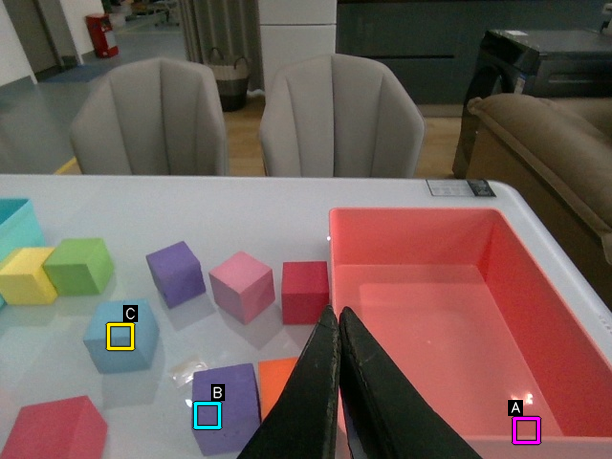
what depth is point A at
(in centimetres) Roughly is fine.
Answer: I'd say 39 cm.
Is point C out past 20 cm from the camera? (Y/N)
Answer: Y
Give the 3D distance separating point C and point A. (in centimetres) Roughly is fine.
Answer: They're about 44 cm apart.
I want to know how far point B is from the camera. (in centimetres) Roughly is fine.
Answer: It's 35 cm away.
